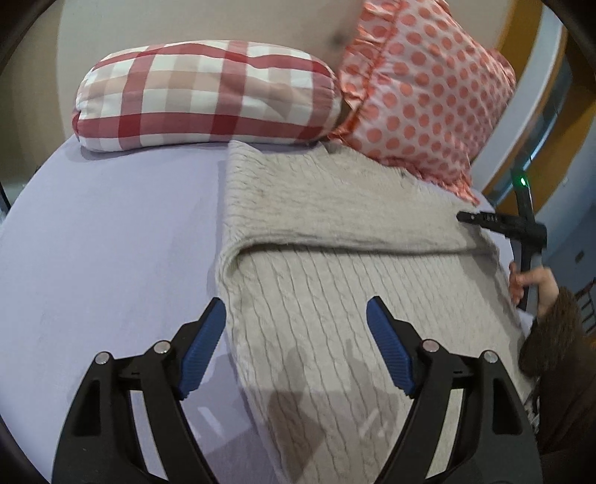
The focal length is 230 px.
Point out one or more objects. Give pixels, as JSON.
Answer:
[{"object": "folded cable-knit sweater", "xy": [317, 298]}, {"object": "lilac bedsheet", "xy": [93, 242]}]

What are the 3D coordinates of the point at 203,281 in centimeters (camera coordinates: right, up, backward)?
(-7.2, -3.0, -16.3)

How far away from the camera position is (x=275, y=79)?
0.25 meters

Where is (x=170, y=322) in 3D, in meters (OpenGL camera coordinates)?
(-0.088, -0.056, -0.134)

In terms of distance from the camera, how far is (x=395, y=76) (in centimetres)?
28.1

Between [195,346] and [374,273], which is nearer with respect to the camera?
[195,346]

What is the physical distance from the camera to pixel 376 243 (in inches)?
8.97

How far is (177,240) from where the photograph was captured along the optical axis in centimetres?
17.7

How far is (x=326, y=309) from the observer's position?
177 millimetres

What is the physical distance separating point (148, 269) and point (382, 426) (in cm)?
21.6

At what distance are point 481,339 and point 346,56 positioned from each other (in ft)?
1.50

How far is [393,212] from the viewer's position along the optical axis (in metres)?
0.29

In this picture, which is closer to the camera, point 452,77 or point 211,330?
point 211,330

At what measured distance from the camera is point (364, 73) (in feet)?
0.99

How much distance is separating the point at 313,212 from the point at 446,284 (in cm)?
18.5

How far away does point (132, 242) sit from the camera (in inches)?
6.27

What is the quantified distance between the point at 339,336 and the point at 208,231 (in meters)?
0.14

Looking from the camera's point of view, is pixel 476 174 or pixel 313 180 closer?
pixel 313 180
